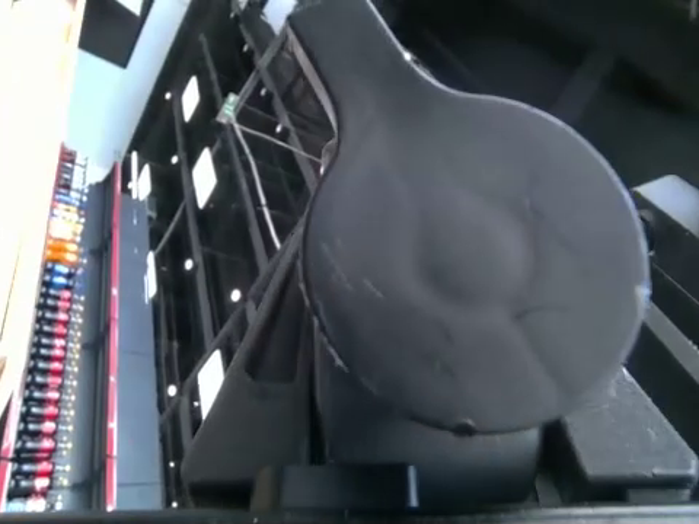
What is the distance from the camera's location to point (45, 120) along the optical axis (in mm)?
930

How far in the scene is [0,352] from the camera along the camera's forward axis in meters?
0.630

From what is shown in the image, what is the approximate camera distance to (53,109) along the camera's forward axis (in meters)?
0.960

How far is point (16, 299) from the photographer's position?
67.4 centimetres

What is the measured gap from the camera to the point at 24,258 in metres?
0.713

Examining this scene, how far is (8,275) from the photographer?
730mm
